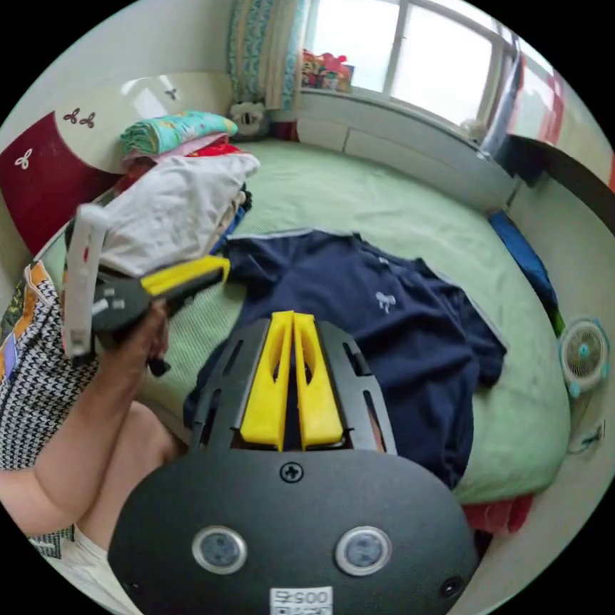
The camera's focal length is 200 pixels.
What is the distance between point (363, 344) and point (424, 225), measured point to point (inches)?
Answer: 24 in
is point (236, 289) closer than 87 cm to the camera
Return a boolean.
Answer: true
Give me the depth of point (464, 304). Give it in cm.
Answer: 39 cm
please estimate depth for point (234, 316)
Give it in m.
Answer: 0.34 m
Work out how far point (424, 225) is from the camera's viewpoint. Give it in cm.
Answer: 65 cm
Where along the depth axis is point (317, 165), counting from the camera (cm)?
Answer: 90 cm
